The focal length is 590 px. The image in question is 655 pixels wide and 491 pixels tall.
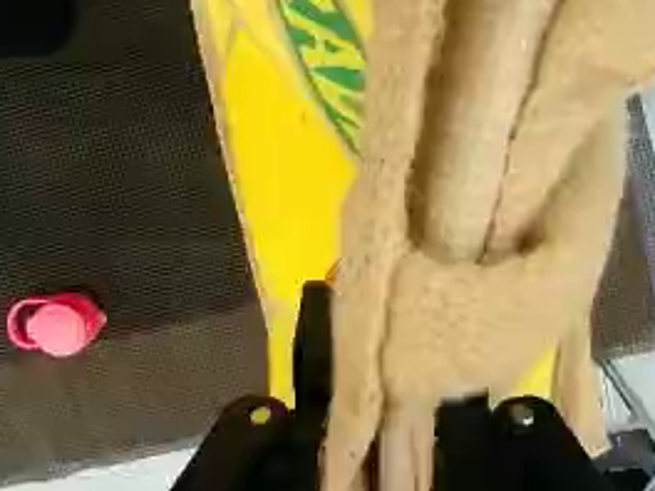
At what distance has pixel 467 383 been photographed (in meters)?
0.131

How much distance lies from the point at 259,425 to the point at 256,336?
41.2cm

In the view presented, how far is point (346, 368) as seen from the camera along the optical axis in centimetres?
13.2

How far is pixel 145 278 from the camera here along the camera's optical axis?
1.769ft

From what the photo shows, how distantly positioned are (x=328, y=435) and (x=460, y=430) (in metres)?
0.027

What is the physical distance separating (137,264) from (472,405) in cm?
44.4

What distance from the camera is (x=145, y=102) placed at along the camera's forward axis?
19.46 inches

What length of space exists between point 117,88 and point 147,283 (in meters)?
0.168

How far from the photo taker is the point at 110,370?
0.568 m

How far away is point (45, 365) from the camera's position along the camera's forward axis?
575mm

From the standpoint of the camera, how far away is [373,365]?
128 millimetres

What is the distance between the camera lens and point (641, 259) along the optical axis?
0.475 m

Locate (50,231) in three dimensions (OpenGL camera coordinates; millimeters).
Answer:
(-235, 15, -537)

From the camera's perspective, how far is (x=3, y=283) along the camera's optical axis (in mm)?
557

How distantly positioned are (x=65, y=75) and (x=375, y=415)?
0.465 metres

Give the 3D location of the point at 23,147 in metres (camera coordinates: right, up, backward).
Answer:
(-0.253, 0.085, -0.519)

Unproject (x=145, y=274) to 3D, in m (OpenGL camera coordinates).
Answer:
(-0.155, -0.021, -0.538)
